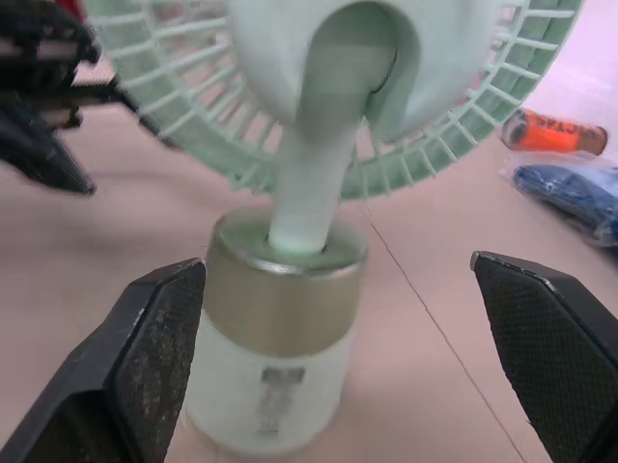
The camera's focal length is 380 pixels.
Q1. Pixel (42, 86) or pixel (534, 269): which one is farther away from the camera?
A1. pixel (42, 86)

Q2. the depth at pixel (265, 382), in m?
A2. around 0.143 metres

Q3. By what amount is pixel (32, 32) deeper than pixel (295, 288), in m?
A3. around 0.049 metres

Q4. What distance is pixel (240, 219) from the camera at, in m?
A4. around 0.143 metres

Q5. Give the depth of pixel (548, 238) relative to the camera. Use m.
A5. around 0.359 metres

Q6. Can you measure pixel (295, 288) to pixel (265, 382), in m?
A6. around 0.043 metres

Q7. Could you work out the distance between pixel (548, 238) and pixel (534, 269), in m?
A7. around 0.336 metres

